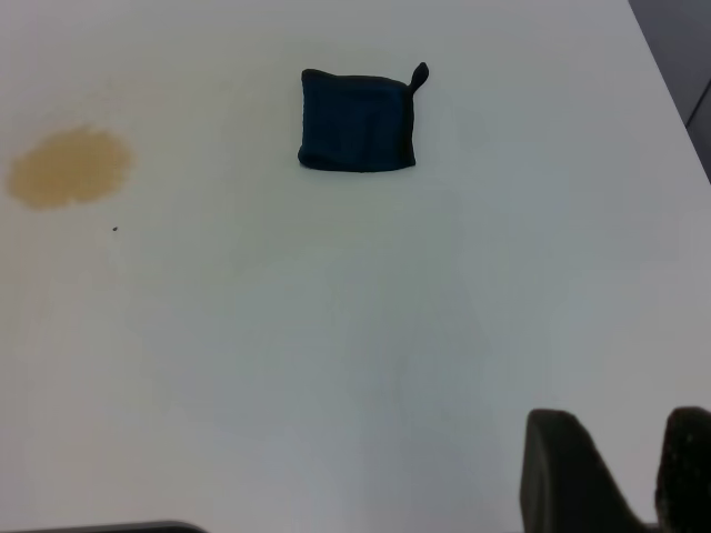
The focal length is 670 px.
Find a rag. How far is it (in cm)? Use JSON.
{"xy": [358, 121], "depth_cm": 63.2}
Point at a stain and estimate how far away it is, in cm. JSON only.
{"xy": [68, 167], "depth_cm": 61.3}
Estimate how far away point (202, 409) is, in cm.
48.9
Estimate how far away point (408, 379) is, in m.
0.501
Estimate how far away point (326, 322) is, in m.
0.527
